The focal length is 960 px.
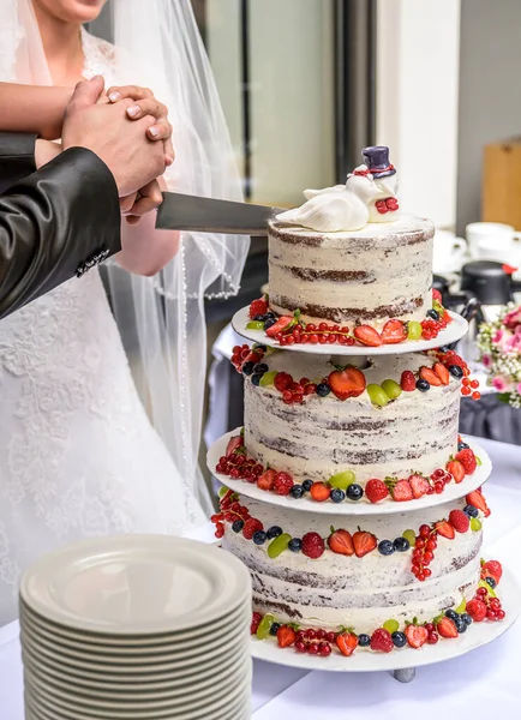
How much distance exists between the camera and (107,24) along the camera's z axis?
2.31m

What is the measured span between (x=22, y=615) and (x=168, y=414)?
1.75 metres

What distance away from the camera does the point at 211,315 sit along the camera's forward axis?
4.71m

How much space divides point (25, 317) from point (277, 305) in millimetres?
818

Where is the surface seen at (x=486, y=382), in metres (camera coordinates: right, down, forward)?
(0.55, 0.05, 2.33)

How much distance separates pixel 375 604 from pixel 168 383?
139 centimetres

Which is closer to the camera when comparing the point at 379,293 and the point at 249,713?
the point at 249,713

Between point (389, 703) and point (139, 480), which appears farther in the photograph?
point (139, 480)

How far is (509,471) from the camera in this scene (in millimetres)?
1997

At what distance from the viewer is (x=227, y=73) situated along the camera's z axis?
15.7 ft

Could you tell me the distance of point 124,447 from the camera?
217cm

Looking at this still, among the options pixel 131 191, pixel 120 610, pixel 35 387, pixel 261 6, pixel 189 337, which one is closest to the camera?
pixel 120 610

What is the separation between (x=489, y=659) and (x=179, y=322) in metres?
1.30

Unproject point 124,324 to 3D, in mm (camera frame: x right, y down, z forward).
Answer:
(-377, -98, 2668)

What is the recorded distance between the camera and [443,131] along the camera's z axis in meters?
5.53

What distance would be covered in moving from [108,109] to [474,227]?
2.48 metres

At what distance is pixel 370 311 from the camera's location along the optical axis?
4.18 feet

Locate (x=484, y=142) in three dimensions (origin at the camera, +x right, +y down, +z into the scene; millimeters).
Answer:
(1546, -1505, 6652)

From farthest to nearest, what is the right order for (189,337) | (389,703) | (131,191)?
(189,337)
(131,191)
(389,703)

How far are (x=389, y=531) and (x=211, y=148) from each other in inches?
55.4

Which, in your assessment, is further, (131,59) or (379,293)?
(131,59)

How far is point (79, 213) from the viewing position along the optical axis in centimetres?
118

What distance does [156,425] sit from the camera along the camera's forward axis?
2.64m
